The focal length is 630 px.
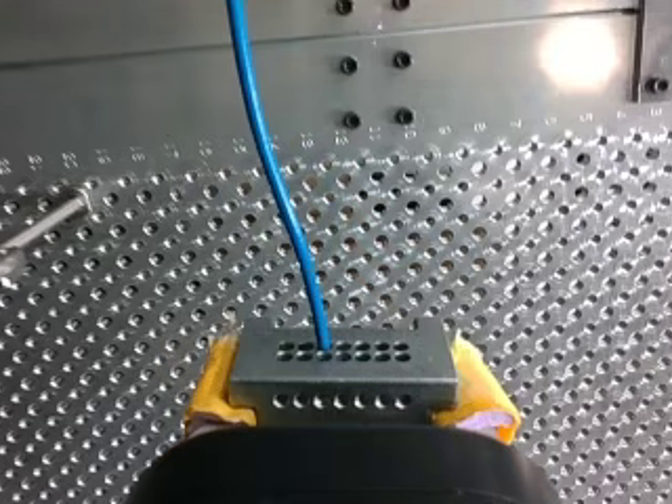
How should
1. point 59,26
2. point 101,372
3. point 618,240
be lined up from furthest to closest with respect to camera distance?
1. point 101,372
2. point 618,240
3. point 59,26

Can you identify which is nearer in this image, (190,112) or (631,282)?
(190,112)

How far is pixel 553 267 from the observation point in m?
0.396

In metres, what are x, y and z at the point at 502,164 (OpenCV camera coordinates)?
(0.098, -0.051, 0.375)

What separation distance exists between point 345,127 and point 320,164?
0.027 metres

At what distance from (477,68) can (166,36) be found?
17.3cm

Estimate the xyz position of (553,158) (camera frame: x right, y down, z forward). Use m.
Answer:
(0.128, -0.055, 0.375)

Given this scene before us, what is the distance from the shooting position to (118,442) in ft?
1.438

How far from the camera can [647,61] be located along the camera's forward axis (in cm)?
35.3

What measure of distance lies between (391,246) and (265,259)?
79 millimetres

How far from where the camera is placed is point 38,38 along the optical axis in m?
0.352

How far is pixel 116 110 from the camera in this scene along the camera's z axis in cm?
36.4

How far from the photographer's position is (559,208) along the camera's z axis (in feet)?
1.267

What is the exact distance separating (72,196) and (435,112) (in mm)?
220

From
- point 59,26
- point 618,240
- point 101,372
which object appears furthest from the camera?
point 101,372

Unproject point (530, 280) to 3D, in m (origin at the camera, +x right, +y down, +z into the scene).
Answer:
(0.122, 0.018, 0.398)

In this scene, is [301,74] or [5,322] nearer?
[301,74]

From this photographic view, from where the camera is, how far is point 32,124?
1.202 ft

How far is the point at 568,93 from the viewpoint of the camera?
1.188 ft

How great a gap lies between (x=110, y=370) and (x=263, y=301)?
0.114m

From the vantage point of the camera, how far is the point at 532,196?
38.1 centimetres

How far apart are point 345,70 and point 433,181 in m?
0.083

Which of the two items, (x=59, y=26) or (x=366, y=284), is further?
(x=366, y=284)
